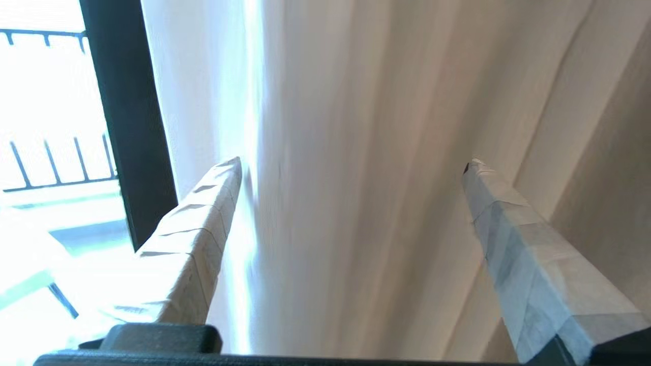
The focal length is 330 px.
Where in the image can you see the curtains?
(366, 126)

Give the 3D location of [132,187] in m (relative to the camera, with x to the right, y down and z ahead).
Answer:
(-0.208, 0.002, 0.351)

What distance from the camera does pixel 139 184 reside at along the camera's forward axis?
0.35 m

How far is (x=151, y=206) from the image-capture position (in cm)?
36.5

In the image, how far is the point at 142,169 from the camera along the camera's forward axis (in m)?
0.35

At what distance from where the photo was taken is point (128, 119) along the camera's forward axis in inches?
12.77

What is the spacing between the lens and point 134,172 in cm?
34.5

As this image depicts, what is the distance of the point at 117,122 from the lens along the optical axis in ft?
1.05

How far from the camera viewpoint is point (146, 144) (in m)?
0.34

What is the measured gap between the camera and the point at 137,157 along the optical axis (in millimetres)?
341
